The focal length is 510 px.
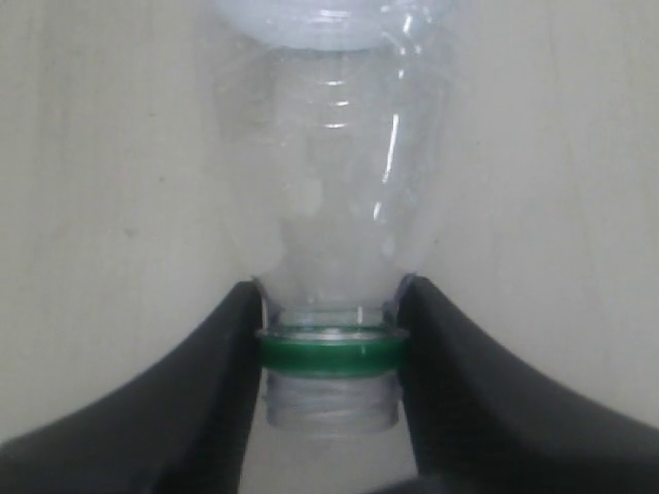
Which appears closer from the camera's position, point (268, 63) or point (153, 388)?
point (153, 388)

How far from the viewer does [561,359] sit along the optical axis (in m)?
0.137

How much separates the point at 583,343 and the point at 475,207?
0.151 feet

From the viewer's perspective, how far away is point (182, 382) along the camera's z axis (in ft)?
0.259

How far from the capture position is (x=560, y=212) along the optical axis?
14.4 centimetres

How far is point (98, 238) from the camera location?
0.495ft

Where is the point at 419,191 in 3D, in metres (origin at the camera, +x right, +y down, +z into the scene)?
(0.027, -0.009, 0.147)

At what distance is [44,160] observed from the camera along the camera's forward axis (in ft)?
0.514

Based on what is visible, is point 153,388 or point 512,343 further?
point 512,343

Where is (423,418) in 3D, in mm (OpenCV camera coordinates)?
(17, 35, 92)

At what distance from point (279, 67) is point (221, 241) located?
0.055 meters

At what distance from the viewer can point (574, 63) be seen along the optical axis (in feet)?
0.498

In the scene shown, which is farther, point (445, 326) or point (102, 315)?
point (102, 315)

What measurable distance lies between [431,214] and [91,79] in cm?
11.4

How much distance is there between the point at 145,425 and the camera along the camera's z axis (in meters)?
0.066

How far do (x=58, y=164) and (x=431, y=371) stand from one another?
13.0 centimetres

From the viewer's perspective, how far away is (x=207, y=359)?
0.087 metres
